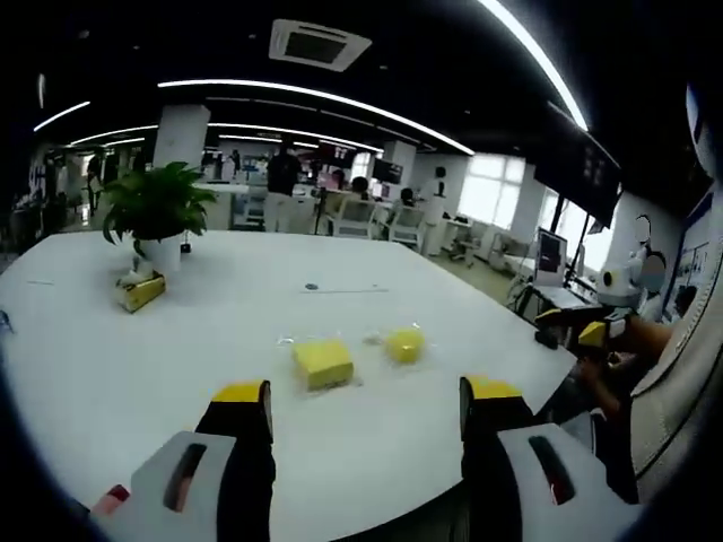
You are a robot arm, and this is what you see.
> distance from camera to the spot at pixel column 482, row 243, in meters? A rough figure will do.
4.75 m
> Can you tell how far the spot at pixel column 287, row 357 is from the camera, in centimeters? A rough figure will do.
40 cm
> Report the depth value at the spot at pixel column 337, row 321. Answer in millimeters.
551 mm
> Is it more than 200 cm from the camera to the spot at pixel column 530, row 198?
Yes
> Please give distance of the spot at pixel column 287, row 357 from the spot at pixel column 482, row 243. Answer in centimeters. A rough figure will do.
516 cm
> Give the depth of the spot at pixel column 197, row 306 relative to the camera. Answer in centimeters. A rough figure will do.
45 cm
